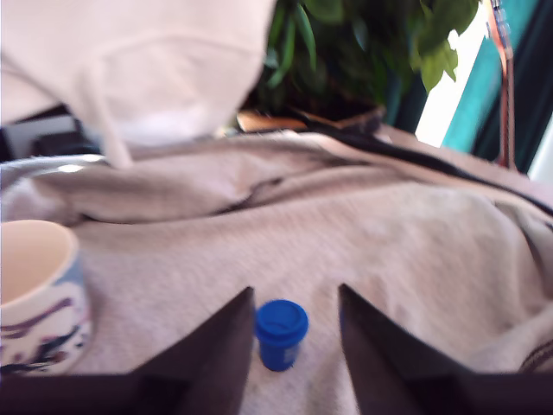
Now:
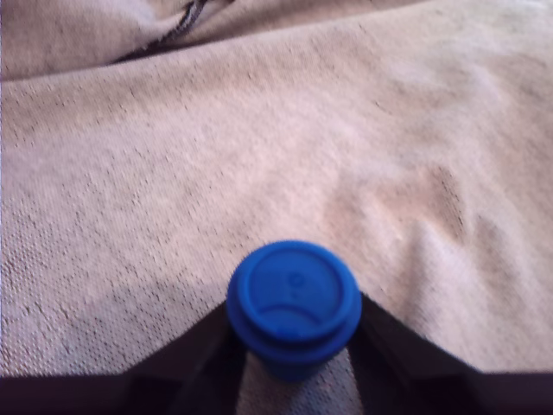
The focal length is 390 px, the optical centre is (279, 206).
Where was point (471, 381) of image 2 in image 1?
on the gripper
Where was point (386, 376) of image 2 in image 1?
on the gripper
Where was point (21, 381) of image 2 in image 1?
on the gripper
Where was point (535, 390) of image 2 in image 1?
on the gripper
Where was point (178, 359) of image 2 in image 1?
on the gripper
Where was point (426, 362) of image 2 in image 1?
on the gripper
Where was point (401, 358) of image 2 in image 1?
on the gripper
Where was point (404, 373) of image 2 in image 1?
on the gripper
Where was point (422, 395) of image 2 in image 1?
on the gripper
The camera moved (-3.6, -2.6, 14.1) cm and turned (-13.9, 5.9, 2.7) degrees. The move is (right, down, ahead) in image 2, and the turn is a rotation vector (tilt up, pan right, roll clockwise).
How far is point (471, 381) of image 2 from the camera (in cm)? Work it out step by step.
Same point in image 1: it moves with the camera, so can't triangulate
Estimated depth ≈ 5.6 cm
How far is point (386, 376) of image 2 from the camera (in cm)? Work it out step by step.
Same point in image 1: it moves with the camera, so can't triangulate
Estimated depth ≈ 8.8 cm
